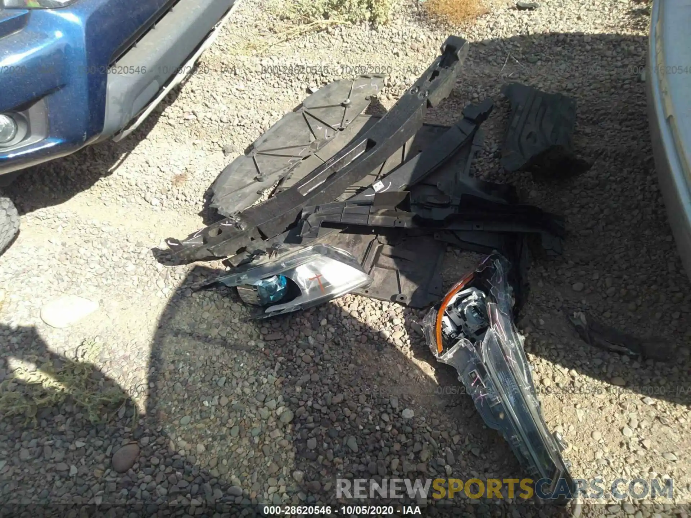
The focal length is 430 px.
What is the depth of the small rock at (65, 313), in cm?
272.3
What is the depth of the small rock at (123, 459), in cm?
215.8
